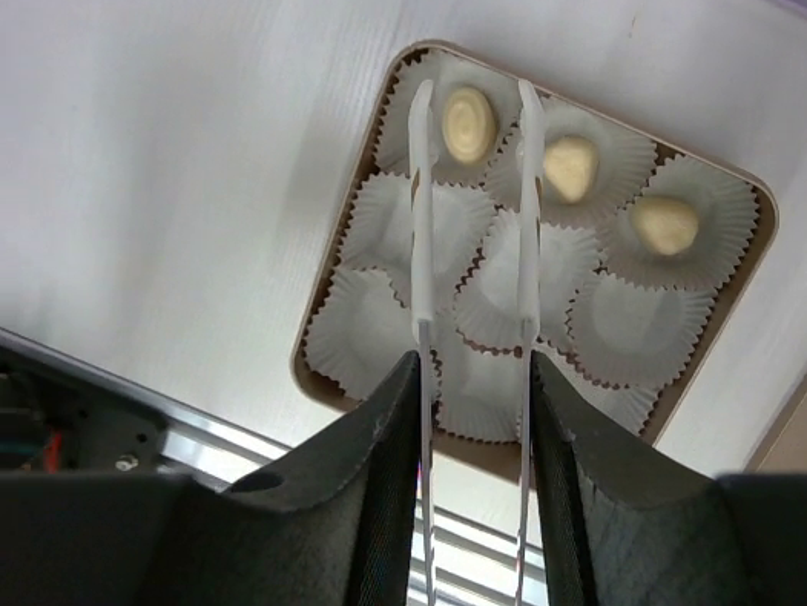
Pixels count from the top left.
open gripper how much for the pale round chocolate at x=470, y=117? 1.0 inches.
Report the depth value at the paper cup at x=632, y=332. 13.0 inches.
